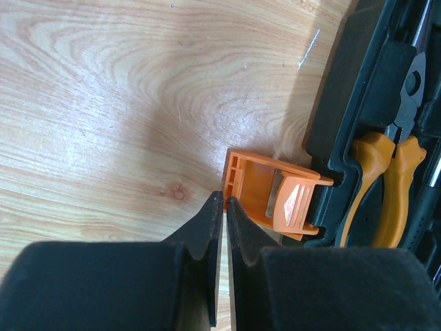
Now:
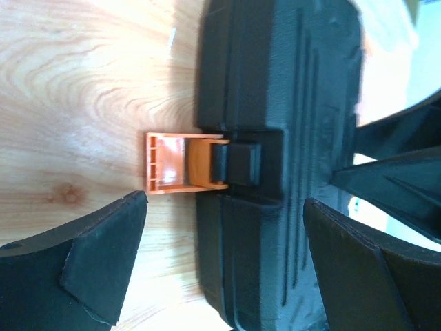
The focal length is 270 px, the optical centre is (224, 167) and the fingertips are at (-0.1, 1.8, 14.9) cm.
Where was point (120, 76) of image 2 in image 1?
[245, 85]
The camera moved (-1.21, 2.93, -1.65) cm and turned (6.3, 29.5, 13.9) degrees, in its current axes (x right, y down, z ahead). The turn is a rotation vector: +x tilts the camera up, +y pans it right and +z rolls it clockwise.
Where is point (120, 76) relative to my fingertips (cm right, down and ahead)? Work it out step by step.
Same point in image 1: (245, 85)
Lens distortion: small
Without the rotation = (245, 85) rotated by (-6.3, -29.5, -13.9) degrees = (81, 125)
Parallax in y = 125 − 76 = 49 px
Pixels from centre = 125 − 167 = -42 px
Depth = (focal length × move down − pixels from centre × move ahead) ÷ parallax = (270 × 2.93 − (-42) × (-1.65)) ÷ 49 = (791.1 − 69.3) ÷ 49 = 721.8 ÷ 49 = 14.7 cm
Right of the camera = (x − centre x) × depth ÷ focal length = (120 − 224) × 14.7 ÷ 270 = -5.7 cm
Down from the camera = (y − centre y) × depth ÷ focal length = (76 − 167) × 14.7 ÷ 270 = -5.0 cm
From the fingertips = (right, down, depth) − fingertips = (-5.7, -5.0, 14.7) − (-0.1, 1.8, 14.9) = (-5.6, -6.8, -0.2) cm
Between the fingers? no
